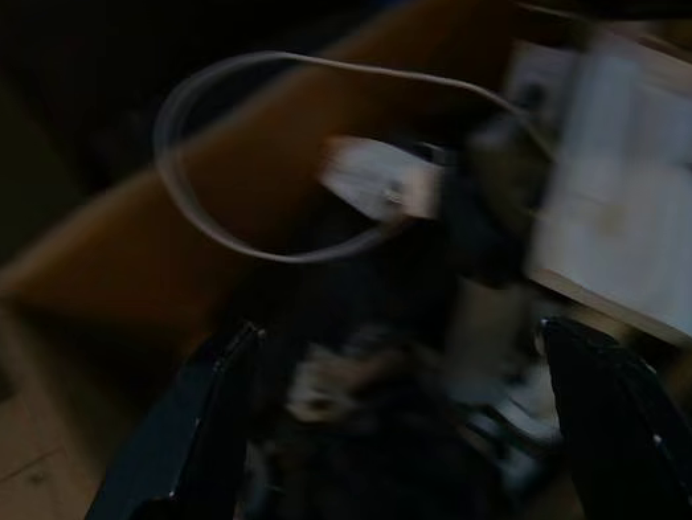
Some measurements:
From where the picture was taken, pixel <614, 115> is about 13.0 inches away.
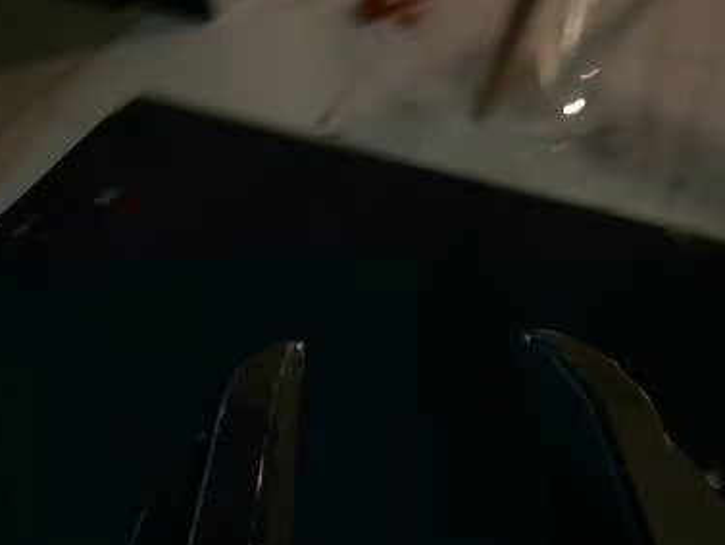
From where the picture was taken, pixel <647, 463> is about 3.1 inches away.
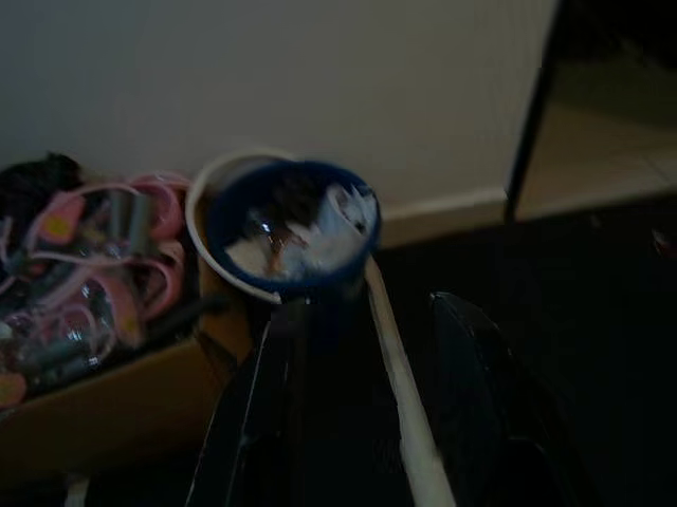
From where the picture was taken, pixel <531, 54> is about 29.7 inches away.
